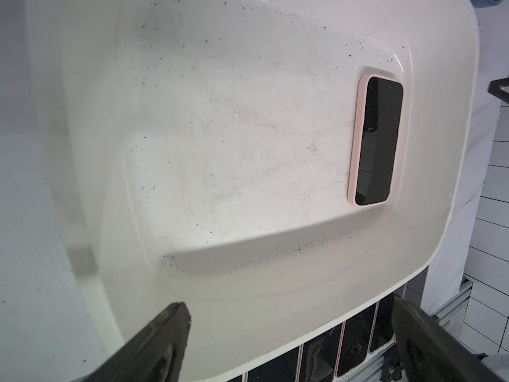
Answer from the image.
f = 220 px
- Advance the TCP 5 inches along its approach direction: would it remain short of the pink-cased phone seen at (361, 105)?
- Yes
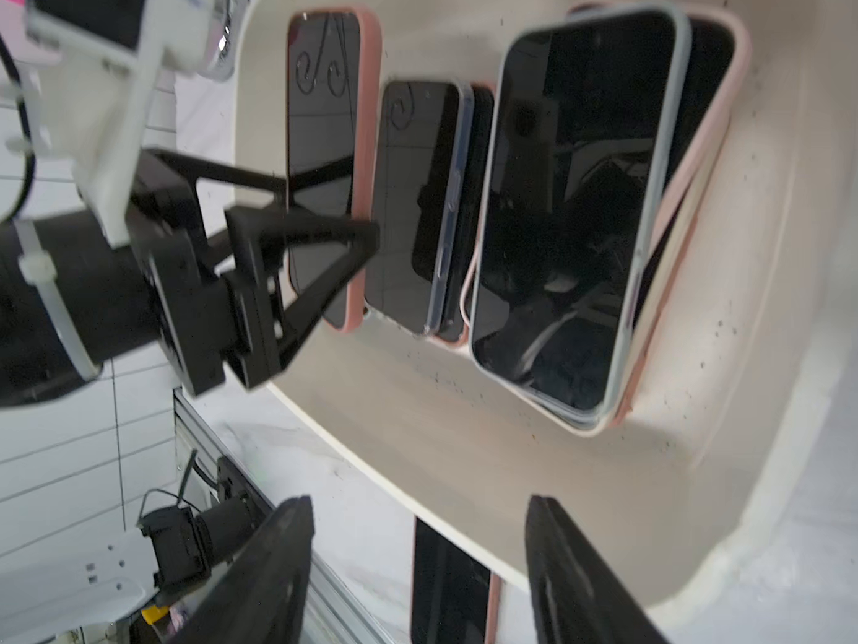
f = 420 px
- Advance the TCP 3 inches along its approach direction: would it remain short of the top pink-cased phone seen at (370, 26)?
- Yes
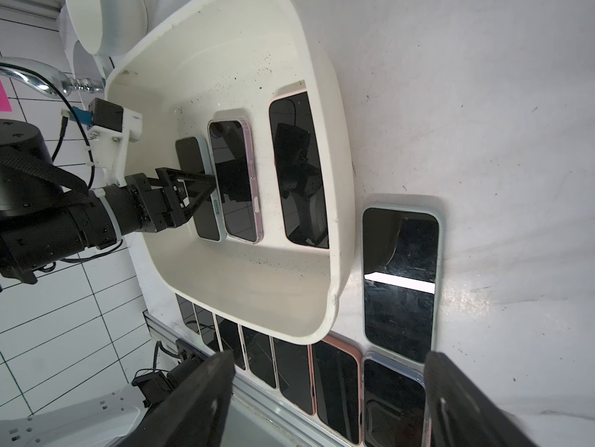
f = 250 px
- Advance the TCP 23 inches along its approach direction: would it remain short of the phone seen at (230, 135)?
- No
